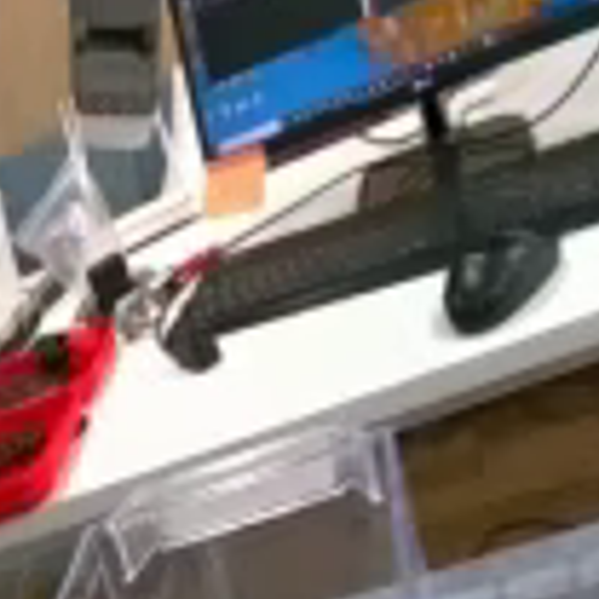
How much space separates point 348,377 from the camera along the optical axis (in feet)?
2.024

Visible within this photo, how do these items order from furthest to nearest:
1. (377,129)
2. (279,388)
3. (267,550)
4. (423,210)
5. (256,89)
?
(377,129)
(256,89)
(423,210)
(279,388)
(267,550)

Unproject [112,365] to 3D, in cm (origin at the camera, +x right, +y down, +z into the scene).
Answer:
(-19.4, 5.1, 81.1)

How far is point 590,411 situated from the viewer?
1.987m

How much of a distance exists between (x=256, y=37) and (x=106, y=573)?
28.96 inches

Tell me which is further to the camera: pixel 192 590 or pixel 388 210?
pixel 388 210

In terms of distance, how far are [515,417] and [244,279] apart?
4.517 ft

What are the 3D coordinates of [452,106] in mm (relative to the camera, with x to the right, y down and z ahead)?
(230, -222, 1214)

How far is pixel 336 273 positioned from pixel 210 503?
50.8 centimetres

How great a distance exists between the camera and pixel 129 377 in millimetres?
782

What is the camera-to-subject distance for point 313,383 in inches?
24.78

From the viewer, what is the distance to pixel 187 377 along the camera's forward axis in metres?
0.730

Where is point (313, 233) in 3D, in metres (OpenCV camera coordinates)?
(0.014, -0.056, 0.878)

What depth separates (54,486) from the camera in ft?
2.074

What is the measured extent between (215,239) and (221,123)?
18.0 centimetres

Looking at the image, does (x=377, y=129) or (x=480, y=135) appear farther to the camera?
(x=377, y=129)

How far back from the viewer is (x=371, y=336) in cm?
66.0

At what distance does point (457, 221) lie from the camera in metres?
0.756

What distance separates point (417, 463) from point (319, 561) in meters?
1.817

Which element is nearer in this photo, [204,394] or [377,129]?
[204,394]

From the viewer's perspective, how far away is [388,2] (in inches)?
35.55

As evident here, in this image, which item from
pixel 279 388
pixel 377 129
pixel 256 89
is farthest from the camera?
pixel 377 129

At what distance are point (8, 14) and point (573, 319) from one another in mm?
2483
